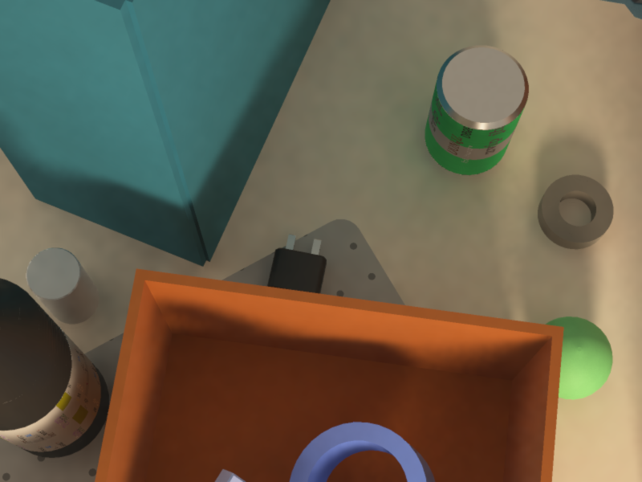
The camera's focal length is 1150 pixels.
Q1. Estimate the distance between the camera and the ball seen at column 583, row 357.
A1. It's roughly 89.6 cm from the lens.

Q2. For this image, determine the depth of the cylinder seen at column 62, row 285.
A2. It's about 89.4 cm away.

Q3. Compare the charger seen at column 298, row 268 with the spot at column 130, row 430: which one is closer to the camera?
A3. The spot at column 130, row 430 is the nearer one.

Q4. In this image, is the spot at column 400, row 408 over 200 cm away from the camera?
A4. no

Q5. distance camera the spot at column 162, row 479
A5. 92.6 cm or so.

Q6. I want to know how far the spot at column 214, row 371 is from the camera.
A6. 95.3 cm from the camera.

